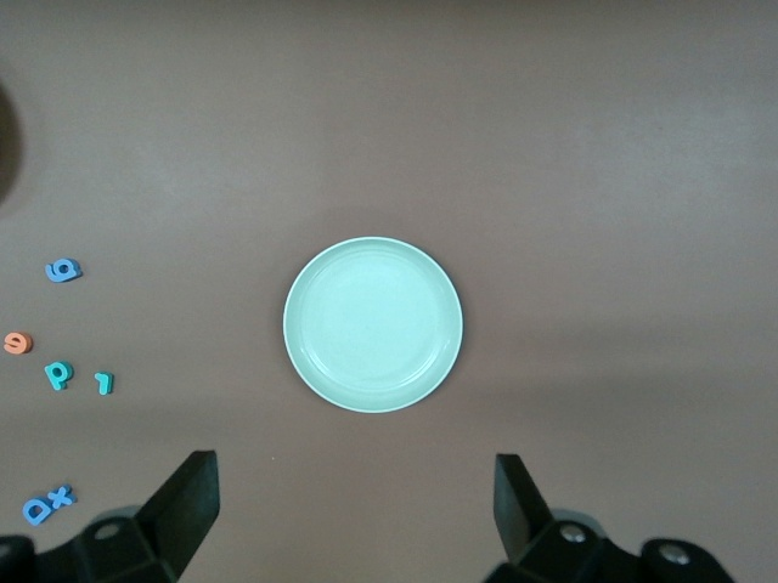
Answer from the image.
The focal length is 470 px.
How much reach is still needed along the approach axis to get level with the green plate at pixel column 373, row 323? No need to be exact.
The green plate at pixel column 373, row 323 is 0.38 m ahead.
